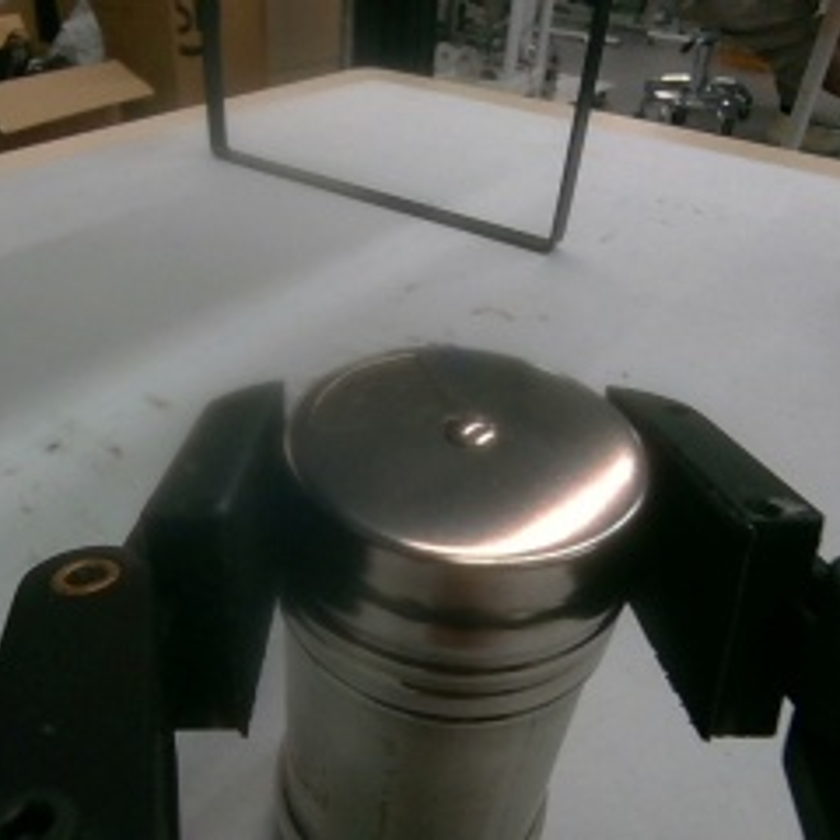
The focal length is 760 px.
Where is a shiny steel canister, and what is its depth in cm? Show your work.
Location: (467, 463)
Opposite edges: (288, 591), (614, 598)
Span in the image = √((614 - 288)² + (598 - 591)²) = 326 px
True span ≈ 3.1 cm
Depth = focal length · true span / span in the image = 760 · 3.1 / 326 = 7.2 cm
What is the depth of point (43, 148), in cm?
46.5
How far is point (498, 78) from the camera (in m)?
2.620
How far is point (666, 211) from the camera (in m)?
0.371
